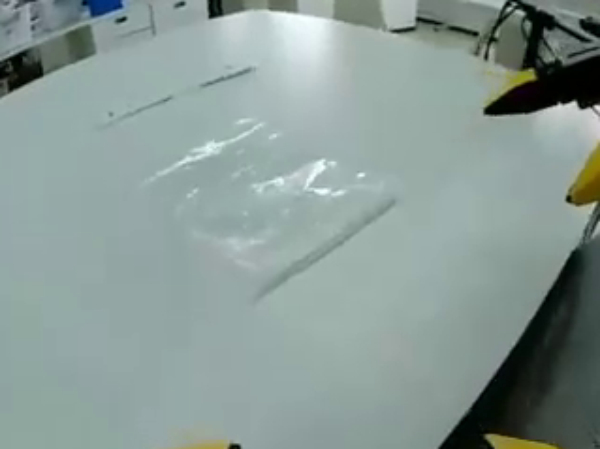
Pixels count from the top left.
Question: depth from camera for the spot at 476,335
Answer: Around 0.236m

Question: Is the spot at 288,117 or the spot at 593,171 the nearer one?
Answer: The spot at 593,171

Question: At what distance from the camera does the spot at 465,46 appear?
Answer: Around 3.820m

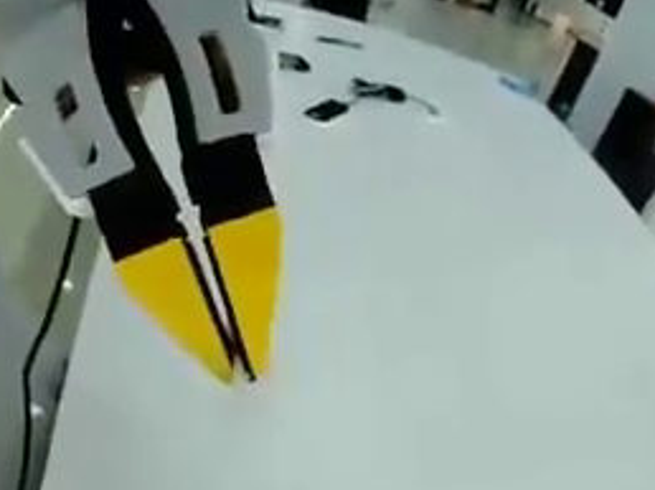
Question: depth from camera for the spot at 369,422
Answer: Around 0.486m

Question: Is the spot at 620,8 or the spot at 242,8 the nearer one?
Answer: The spot at 242,8

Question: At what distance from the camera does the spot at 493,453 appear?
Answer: Around 0.509m

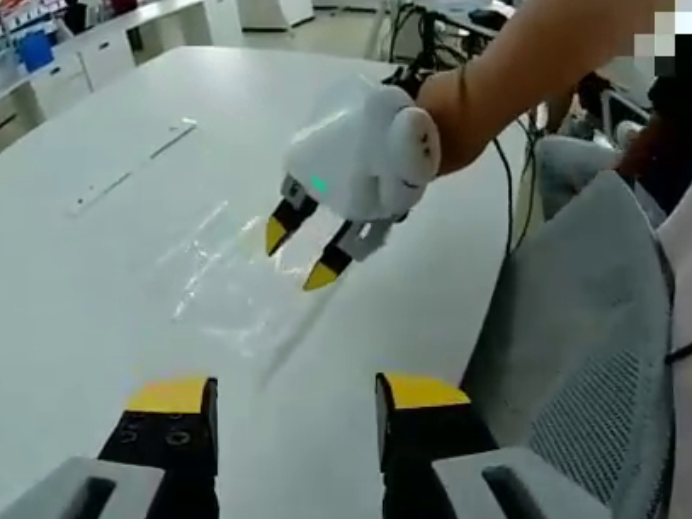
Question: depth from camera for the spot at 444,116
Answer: Around 0.222m

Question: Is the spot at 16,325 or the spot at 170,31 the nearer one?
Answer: The spot at 16,325

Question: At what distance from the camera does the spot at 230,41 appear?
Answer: Around 2.706m

